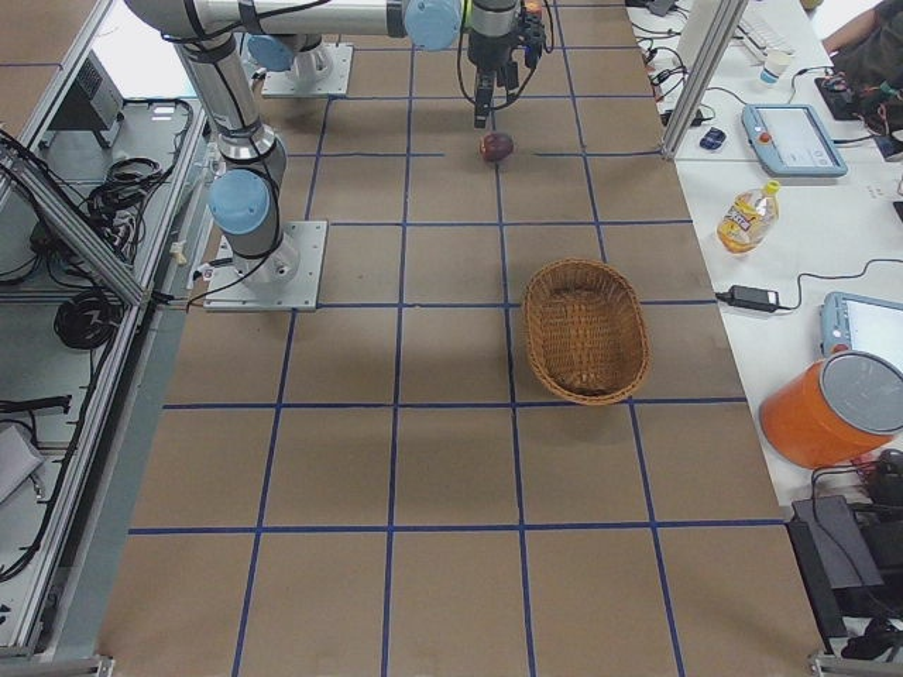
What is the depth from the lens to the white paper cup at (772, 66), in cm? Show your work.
Opposite edges: (765, 82), (780, 51)
Actual span ≈ 10.5 cm
Apparent span = √((780 - 765)² + (82 - 51)²) = 34 px
Focal length ≈ 520 px
Depth = focal length · actual span / apparent span = 520 · 10.5 / 34 = 160.6 cm
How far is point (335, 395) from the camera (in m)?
1.08
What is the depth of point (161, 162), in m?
2.32
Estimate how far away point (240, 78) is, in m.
0.94
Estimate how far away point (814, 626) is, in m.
0.86
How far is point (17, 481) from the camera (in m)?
1.58
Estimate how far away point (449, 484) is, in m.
0.99
